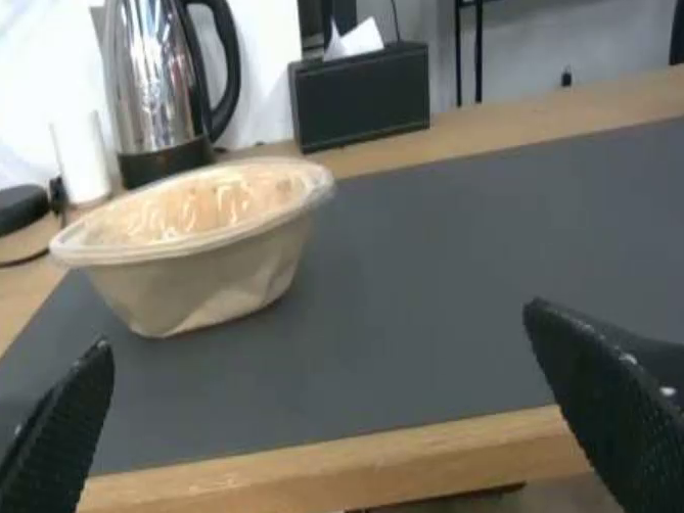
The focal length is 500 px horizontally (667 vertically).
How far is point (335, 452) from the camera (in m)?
0.245
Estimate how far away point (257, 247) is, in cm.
32.8
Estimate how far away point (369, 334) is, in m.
0.323
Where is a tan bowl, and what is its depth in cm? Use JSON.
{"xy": [198, 249], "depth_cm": 30.1}
